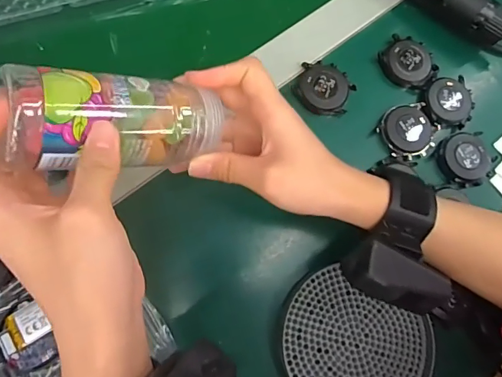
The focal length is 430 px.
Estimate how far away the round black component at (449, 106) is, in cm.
38.8
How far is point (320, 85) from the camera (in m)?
0.373
